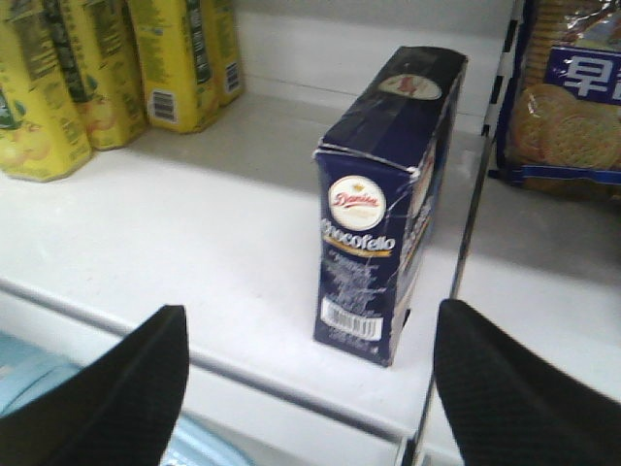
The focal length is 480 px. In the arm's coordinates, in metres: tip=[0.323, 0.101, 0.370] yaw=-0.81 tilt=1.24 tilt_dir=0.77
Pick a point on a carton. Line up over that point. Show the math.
Carton: pixel (44, 141)
Spot straight below the gripper: below the picture
Error right in the picture ≈ -0.199 m
Error up in the picture ≈ 0.242 m
Picture right, in the arm's axes = (cos(yaw), sin(yaw)) = (cos(-0.81), sin(-0.81)) = (0.689, -0.724)
Picture up, in the arm's axes = (-sin(yaw), cos(yaw)) = (0.724, 0.689)
Move = error right × picture right + error up × picture up = -0.199 × (0.689, -0.724) + 0.242 × (0.724, 0.689) = (0.038, 0.311) m
Target = tip + move = (0.323, 0.101) + (0.038, 0.311) = (0.361, 0.412) m
Distance to move = √(0.038² + 0.311²) = 0.313 m
Lined up already (within 0.02 m)? 0.313 ≥ 0.02, so no
